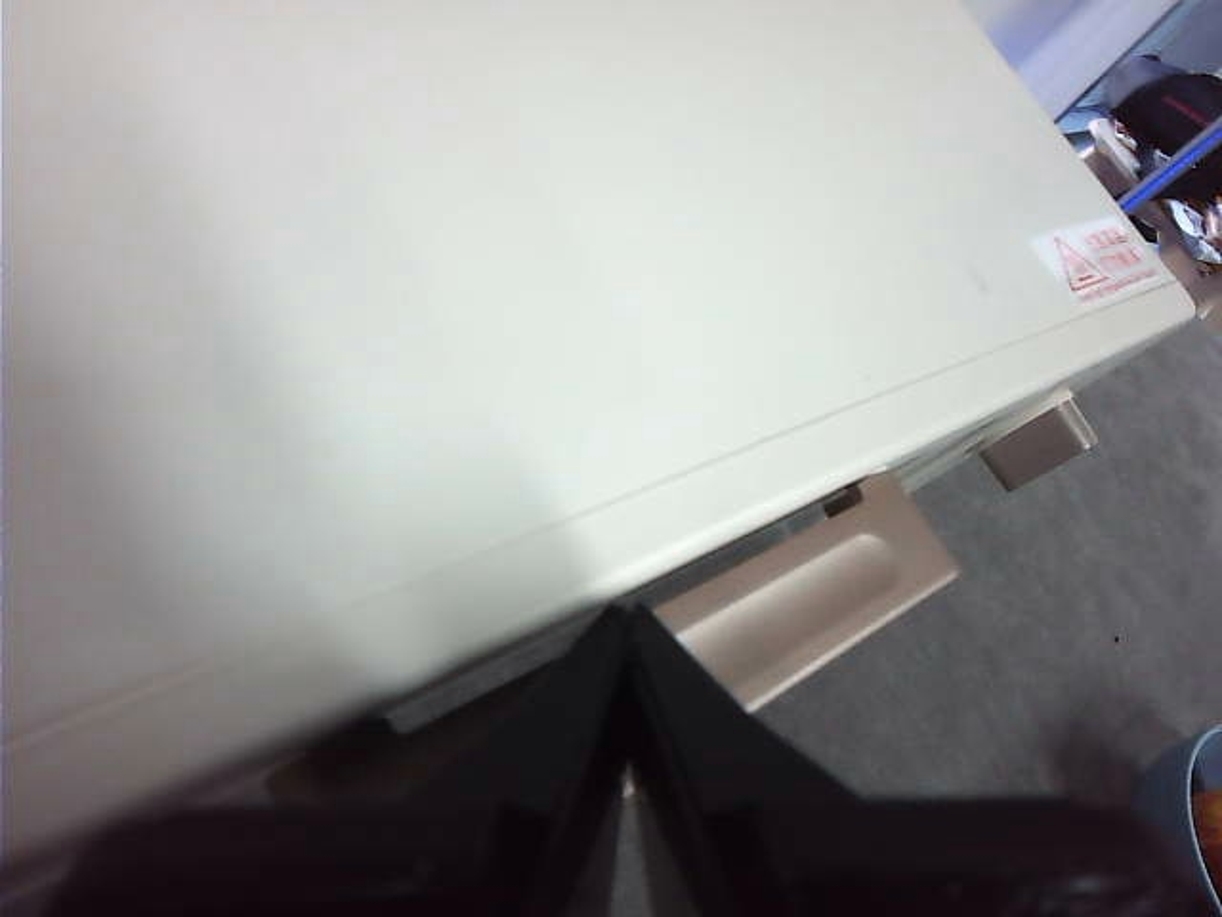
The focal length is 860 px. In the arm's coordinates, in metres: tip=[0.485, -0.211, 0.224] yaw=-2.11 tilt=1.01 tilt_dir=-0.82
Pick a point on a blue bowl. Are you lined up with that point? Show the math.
Blue bowl: pixel (1165, 791)
Going straight down, the gripper lands at: (617, 680)
Error right in the picture ≈ 0.340 m
Error up in the picture ≈ 0.049 m (measured in the arm's xy plane; from this camera angle, the point appears below the landing spot)
Picture right, in the arm's axes = (cos(yaw), sin(yaw)) = (cos(-2.11), sin(-2.11)) = (-0.513, -0.858)
Picture up, in the arm's axes = (-sin(yaw), cos(yaw)) = (0.858, -0.513)
Move = error right × picture right + error up × picture up = 0.340 × (-0.513, -0.858) + 0.049 × (0.858, -0.513) = (-0.132, -0.317) m
Target = tip + move = (0.485, -0.211) + (-0.132, -0.317) = (0.353, -0.528) m
Length of the move = √((-0.132)² + (-0.317)²) = 0.343 m
Lined up (within 0.02 m)? 0.343 ≥ 0.02, so no
